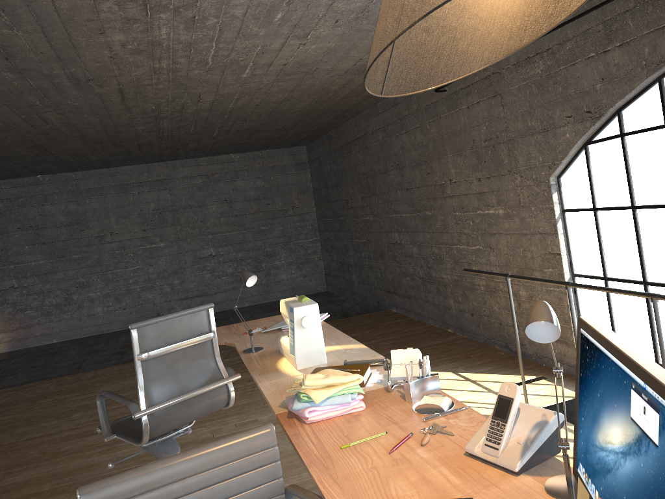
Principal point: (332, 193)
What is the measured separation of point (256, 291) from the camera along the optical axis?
32.1 ft

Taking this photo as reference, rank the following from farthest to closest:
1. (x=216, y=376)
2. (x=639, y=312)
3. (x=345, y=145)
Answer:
(x=639, y=312)
(x=345, y=145)
(x=216, y=376)

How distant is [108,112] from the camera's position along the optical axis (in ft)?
16.8

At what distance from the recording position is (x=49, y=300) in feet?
29.1

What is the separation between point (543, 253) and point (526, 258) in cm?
22

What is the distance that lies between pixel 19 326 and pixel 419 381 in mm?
8638

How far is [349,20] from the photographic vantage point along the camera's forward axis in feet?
11.5

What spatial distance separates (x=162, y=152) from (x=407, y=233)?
155 inches

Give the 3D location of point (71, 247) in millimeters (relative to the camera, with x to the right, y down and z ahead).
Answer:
(-4108, 850, 9009)

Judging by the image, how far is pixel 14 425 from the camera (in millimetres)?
4696

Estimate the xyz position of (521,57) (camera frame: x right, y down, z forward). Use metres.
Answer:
(1.33, -0.96, 4.05)

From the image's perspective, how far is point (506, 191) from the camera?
14.6 ft

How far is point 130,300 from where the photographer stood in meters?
9.21

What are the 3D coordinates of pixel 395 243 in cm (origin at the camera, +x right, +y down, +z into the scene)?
(75, 59, 675)

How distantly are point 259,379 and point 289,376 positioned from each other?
133 millimetres

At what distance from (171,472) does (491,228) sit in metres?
3.76

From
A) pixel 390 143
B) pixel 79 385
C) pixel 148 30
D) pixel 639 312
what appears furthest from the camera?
pixel 639 312

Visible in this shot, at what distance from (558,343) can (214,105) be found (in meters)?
3.63

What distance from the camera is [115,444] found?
3.94 m

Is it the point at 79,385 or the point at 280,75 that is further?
the point at 79,385

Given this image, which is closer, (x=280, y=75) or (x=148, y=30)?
(x=148, y=30)

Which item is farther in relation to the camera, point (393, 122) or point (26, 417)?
point (393, 122)

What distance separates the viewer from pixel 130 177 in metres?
9.32
